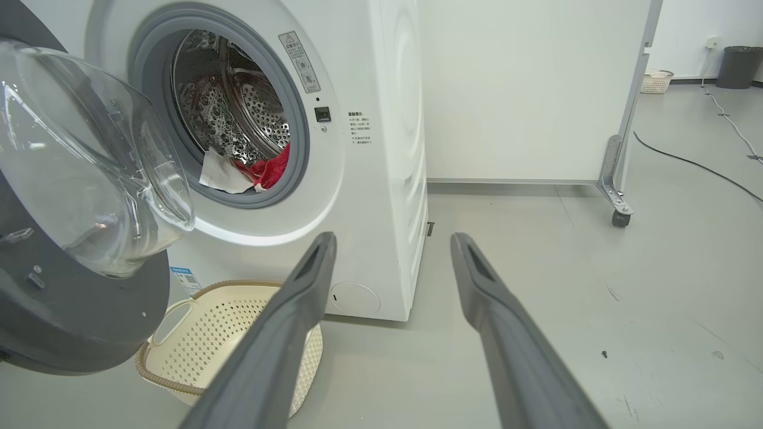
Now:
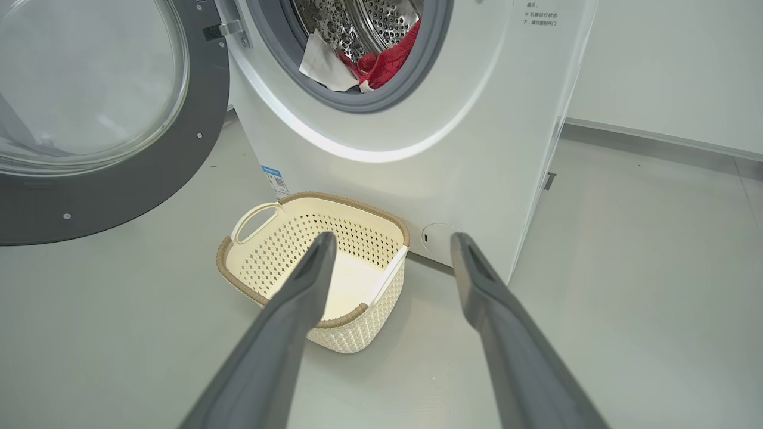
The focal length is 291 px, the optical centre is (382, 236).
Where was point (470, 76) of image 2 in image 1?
[332, 175]
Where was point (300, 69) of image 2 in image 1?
[200, 181]
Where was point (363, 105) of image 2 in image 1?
[260, 201]
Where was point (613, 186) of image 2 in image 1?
[477, 224]
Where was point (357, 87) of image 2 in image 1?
[253, 188]
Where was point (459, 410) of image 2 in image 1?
out of view
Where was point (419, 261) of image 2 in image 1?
[332, 320]
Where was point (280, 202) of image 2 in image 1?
[194, 298]
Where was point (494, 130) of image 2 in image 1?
[358, 208]
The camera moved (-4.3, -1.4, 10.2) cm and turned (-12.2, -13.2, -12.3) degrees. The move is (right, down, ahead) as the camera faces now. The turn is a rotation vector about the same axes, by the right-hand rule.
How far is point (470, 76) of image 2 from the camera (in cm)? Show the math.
In image 1: (332, 175)
Lens distortion: small
Corrected for the turn = (332, 175) rotated by (12.2, 13.2, 12.3) degrees = (420, 104)
Shift in x = 420 - 470 = -50 px
Pixels from centre = 420 - 382 = 38 px
Depth = (focal length × move right - pixels from centre × move ahead) / shift = (291 × (-4.3) - 38 × 10.2) / (-50) = (-1251.3 - 387.6) / (-50) = -1638.9 / (-50) = 32.8 cm
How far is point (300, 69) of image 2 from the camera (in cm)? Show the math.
In image 1: (200, 181)
Lens distortion: small
Corrected for the turn = (200, 181) rotated by (12.2, 13.2, 12.3) degrees = (294, 92)
Shift in y = 92 - 69 = 23 px
Pixels from centre = 92 - 236 = -144 px
Depth = (focal length × move down - pixels from centre × move ahead) / shift = (291 × (-1.4) - (-144) × 10.2) / 23 = (-407.4 - (-1468.8)) / 23 = 1061.4 / 23 = 46.1 cm
